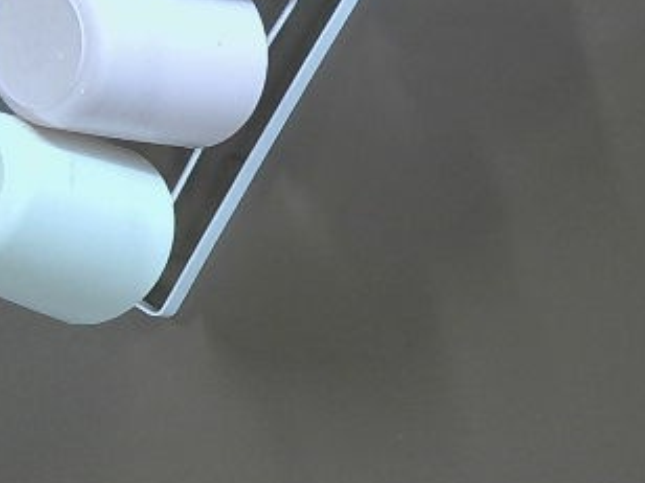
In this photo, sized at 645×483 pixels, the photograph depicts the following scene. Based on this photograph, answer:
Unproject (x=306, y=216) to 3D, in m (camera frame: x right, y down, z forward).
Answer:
(-0.007, -0.012, 0.481)

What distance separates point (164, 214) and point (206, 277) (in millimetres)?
96

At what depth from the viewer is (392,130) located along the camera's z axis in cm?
47.2

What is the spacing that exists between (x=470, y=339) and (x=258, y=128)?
0.149 meters

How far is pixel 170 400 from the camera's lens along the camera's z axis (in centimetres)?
49.2

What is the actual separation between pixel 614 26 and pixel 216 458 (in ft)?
0.921

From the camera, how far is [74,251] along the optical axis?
0.364 meters

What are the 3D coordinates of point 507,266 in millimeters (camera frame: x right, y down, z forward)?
(86, 12, 447)

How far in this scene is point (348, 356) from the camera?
466 mm

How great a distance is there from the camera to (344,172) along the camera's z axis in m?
0.477

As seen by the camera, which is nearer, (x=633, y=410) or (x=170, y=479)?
(x=633, y=410)

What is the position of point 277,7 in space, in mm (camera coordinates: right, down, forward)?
(-23, -119, 495)

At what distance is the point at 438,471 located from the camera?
44.6cm

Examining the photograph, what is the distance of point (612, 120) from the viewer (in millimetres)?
439

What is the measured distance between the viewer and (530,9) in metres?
0.457

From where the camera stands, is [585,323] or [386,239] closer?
[585,323]

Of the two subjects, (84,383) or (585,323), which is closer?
(585,323)

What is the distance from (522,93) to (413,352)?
13.3cm

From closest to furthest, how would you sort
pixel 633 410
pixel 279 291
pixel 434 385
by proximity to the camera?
pixel 633 410 < pixel 434 385 < pixel 279 291

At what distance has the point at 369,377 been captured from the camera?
1.514ft

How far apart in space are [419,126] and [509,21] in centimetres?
6.6

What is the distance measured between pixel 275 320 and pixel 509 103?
155 mm

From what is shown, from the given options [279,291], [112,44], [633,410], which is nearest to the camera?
[112,44]
